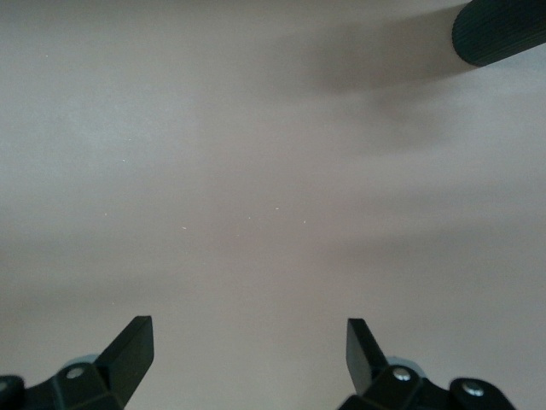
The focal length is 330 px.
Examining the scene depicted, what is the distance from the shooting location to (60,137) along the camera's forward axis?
1.699 feet

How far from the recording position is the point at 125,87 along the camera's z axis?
504 mm

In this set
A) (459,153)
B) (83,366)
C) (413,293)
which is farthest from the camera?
(413,293)

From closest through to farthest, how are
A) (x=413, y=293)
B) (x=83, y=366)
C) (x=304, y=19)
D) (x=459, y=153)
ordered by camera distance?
(x=83, y=366) < (x=304, y=19) < (x=459, y=153) < (x=413, y=293)

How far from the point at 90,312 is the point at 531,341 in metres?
0.777

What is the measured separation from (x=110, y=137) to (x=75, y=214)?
14.2 centimetres

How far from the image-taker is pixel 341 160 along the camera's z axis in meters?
0.523

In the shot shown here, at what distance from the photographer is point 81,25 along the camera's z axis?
1.600 feet

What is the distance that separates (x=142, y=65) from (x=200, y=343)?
18.54 inches

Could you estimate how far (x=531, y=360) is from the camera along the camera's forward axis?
23.07 inches

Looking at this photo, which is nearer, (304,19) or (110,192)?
(304,19)

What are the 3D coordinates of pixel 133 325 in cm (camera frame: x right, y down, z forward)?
(-5.9, 5.0, 13.7)

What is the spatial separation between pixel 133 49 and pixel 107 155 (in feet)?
0.544

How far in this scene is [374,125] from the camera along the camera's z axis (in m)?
0.513

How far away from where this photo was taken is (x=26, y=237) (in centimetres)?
54.8

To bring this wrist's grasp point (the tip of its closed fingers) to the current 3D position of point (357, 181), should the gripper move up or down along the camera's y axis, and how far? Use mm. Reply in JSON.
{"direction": "up", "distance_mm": 99}

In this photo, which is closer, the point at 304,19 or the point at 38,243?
the point at 304,19

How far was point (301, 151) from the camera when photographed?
1.708ft

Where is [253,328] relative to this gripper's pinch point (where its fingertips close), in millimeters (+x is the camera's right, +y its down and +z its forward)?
(-27, 154, 413)

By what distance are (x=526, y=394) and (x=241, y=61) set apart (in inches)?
30.06

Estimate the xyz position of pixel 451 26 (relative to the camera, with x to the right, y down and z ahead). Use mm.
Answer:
(263, -269, 488)

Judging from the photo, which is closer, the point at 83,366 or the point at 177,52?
the point at 83,366

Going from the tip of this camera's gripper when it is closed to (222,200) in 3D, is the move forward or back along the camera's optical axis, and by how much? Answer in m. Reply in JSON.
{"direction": "forward", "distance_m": 0.371}

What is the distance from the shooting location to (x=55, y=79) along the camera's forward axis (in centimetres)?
50.2

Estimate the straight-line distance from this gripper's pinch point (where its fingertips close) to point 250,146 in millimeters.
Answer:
388

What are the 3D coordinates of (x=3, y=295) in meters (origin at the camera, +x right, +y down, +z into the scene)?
(-0.470, 0.155, 0.567)

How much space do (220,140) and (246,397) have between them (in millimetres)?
464
